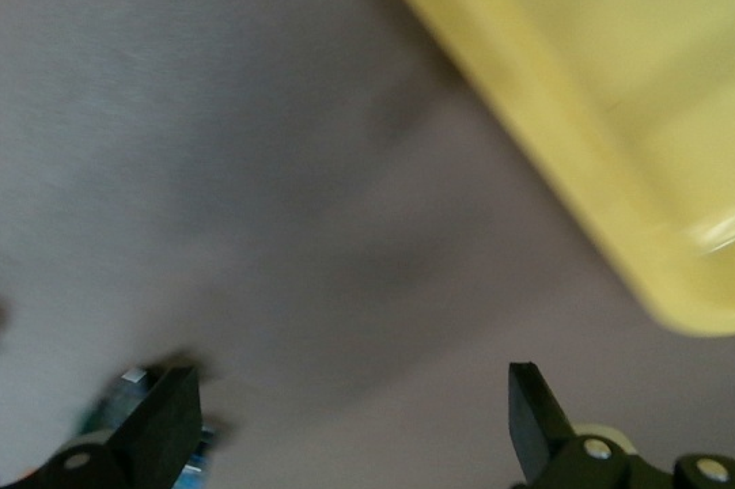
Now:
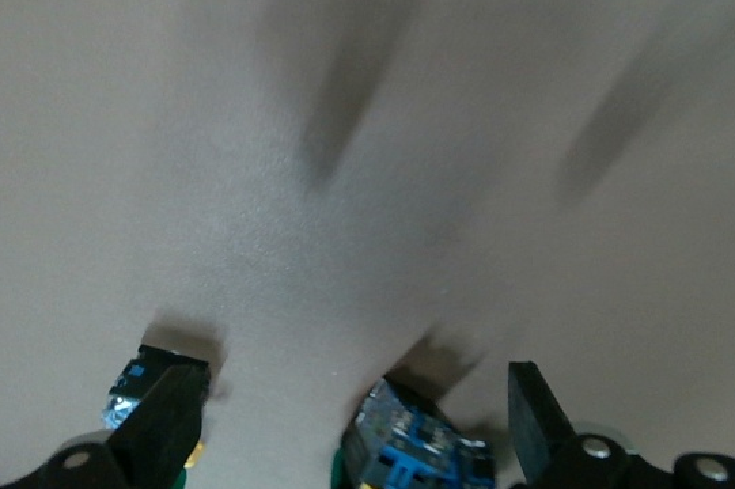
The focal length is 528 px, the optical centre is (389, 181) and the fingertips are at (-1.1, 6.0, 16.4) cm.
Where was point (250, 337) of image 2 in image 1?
[35, 314]
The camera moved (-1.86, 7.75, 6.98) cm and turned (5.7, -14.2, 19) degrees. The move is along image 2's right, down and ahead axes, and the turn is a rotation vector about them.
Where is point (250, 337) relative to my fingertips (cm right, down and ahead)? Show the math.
In image 1: (35, 314)
Lens distortion: small
Without the rotation = (35, 314) rotated by (-5.7, 14.2, -19) degrees = (253, 434)
Shift in y = 434 - 337 = 97 px
Pixels from centre = 434 - 181 = 253 px
Depth = (focal length * move down - pixels from centre * move ahead) / shift = (528 * 7.75 - 253 * 6.98) / 97 = (4092 - 1765.94) / 97 = 2326.06 / 97 = 24.0 cm
Right of the camera = (x - centre x) * depth / focal length = (250 - 389) * 24.0 / 528 = -6.3 cm
Down from the camera = (y - centre y) * depth / focal length = (337 - 181) * 24.0 / 528 = 7.1 cm
From the fingertips = (right, down, depth) - fingertips = (-6.3, 7.1, 24.0) - (-1.1, 6.0, 16.4) = (-5.2, 1.1, 7.6) cm
If I closed now, would that point be between the fingertips? no
